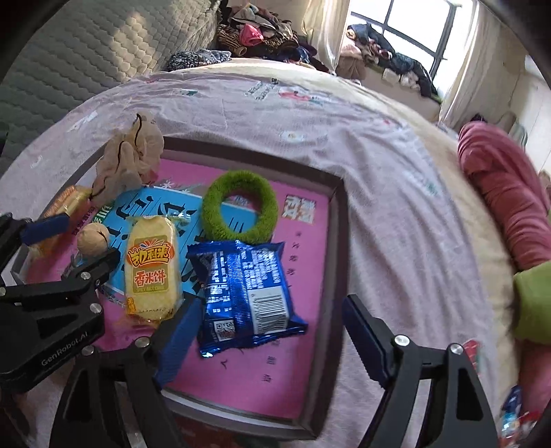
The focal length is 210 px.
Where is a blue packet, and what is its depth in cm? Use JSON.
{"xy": [246, 292], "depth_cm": 12.3}
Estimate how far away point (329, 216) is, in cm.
20.3
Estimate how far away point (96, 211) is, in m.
0.166
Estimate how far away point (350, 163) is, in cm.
26.5
